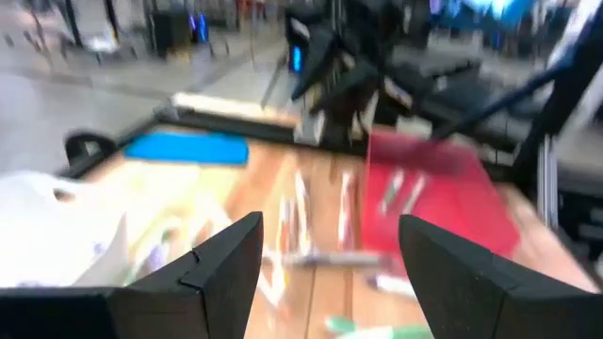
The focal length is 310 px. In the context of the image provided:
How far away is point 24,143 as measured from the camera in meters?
1.89

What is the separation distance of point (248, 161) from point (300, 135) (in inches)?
5.07

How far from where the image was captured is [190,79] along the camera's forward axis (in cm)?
320.4

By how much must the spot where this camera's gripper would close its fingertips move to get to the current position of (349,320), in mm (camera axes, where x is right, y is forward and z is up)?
(34, 186, -125)

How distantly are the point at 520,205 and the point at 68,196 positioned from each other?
2.198 ft

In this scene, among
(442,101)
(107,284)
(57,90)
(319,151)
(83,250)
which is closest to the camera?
(107,284)

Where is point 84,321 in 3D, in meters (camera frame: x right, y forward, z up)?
(-0.026, 0.036, -0.018)

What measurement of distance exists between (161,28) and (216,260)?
4264 mm

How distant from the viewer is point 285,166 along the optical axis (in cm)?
54.5

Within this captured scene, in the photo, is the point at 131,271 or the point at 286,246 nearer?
the point at 131,271

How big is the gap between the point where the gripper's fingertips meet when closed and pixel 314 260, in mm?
271

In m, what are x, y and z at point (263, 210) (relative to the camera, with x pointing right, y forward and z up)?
(-0.058, 0.436, -0.054)

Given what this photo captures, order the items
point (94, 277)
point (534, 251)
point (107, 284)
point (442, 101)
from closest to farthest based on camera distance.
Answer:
point (94, 277) → point (107, 284) → point (534, 251) → point (442, 101)

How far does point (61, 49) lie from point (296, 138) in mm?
4124

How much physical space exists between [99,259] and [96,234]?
0.08 m

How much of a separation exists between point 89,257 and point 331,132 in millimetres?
431

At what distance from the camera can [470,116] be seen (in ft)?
1.77

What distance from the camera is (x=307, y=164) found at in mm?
561

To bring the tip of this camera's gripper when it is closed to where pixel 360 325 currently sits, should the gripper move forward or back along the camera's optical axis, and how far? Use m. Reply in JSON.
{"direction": "forward", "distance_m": 0.195}

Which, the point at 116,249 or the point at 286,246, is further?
the point at 286,246

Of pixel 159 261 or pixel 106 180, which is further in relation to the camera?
pixel 106 180

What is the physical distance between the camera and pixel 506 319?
58mm

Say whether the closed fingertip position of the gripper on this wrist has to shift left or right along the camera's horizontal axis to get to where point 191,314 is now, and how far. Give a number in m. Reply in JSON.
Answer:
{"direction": "left", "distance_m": 0.030}

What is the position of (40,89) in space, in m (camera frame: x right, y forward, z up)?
(-2.221, 2.547, 0.696)

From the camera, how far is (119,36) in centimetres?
365.7

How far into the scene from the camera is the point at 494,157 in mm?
656

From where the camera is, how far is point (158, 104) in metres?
2.59
